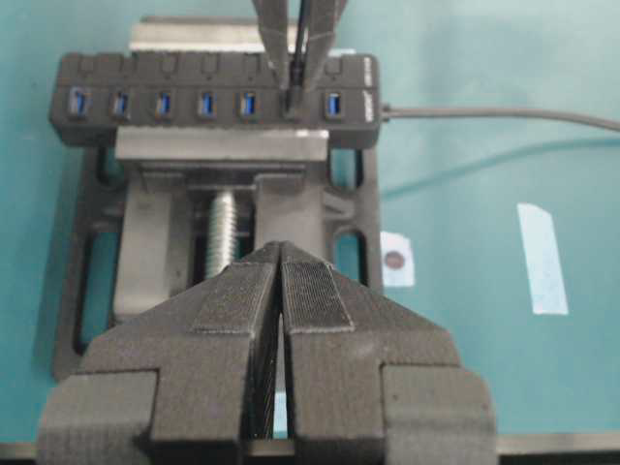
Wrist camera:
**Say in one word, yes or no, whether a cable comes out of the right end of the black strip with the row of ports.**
Yes

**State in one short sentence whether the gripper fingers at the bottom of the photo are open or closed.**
The gripper fingers are almost fully closed, with their tips together.

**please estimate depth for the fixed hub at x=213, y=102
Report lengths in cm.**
30 cm

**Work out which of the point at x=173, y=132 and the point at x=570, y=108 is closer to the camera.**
The point at x=173, y=132

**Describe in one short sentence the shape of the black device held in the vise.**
It is a long, narrow rectangular bar.

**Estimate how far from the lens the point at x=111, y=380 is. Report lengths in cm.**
8 cm

